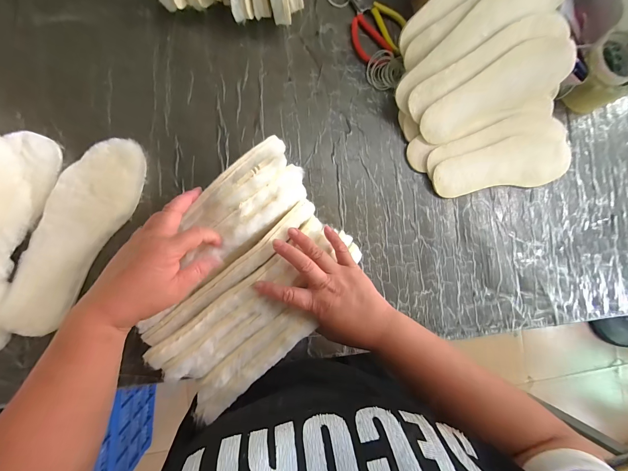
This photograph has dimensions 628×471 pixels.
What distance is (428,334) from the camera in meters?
0.316

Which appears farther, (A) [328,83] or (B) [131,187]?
(A) [328,83]

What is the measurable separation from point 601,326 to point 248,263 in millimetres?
1741

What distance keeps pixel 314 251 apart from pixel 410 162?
0.855 ft

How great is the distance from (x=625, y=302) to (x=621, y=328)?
1.239 metres

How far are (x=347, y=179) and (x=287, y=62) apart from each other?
0.216 meters

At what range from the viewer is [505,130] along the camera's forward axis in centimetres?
48.2

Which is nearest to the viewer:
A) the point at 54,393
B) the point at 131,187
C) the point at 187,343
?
the point at 54,393

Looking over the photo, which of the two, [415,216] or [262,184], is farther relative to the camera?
[415,216]

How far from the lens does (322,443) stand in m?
0.207

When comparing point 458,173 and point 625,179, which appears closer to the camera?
point 458,173

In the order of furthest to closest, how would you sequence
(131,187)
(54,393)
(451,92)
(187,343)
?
(451,92) > (131,187) > (187,343) > (54,393)

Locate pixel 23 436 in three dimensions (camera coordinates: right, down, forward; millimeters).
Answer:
(-234, 161, 228)

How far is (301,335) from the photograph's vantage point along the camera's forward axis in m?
0.339

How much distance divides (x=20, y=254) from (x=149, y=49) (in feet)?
1.109

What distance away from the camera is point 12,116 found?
0.393 m

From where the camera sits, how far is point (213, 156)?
43.6 cm

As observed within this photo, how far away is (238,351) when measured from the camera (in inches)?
13.78

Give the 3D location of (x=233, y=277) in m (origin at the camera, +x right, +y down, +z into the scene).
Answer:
(-0.098, 0.051, 0.347)

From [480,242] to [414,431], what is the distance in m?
0.368

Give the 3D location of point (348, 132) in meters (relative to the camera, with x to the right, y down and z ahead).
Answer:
(0.058, -0.172, 0.474)

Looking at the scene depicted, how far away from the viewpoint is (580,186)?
1.708ft

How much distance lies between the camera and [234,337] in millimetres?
350
